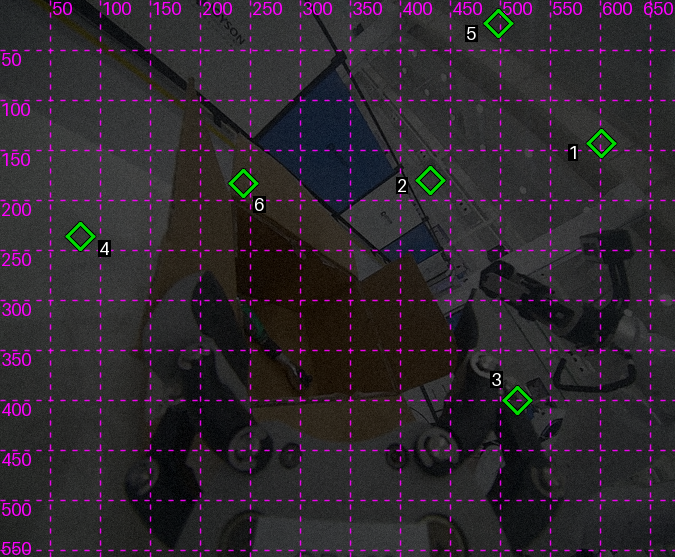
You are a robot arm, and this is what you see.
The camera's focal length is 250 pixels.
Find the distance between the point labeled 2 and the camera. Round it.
22 feet
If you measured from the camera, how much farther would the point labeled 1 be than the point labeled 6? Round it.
13 feet
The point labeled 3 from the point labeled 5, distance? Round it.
24 feet
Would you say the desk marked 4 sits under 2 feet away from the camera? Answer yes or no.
Yes
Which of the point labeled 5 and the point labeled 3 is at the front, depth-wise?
The point labeled 3
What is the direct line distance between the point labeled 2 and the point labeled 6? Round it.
24 feet
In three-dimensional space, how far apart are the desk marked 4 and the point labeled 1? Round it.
22 feet
